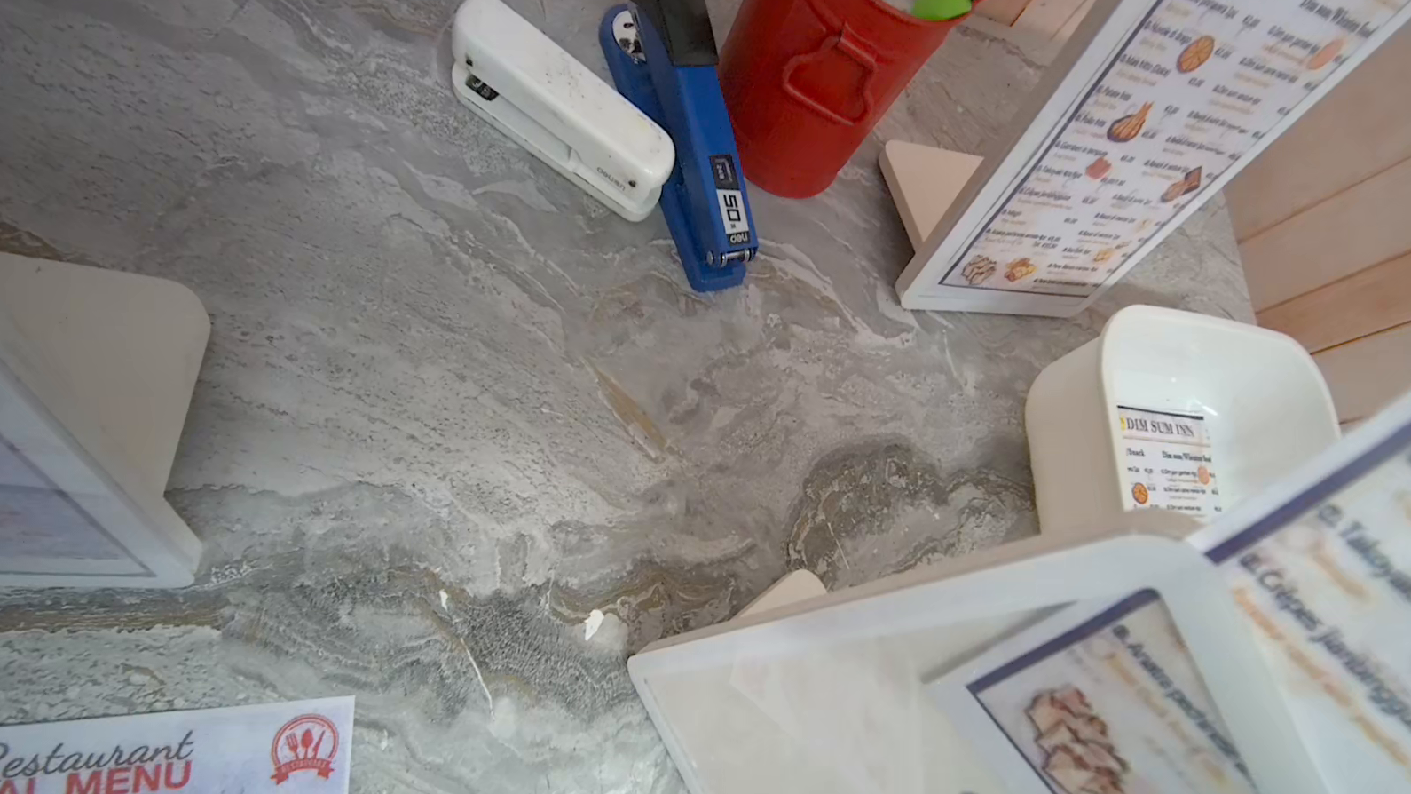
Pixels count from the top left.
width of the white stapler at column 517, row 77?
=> 4.4 centimeters
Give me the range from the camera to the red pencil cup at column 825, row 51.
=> 25.6 centimeters
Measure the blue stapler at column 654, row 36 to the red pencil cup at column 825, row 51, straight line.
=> 8.4 centimeters
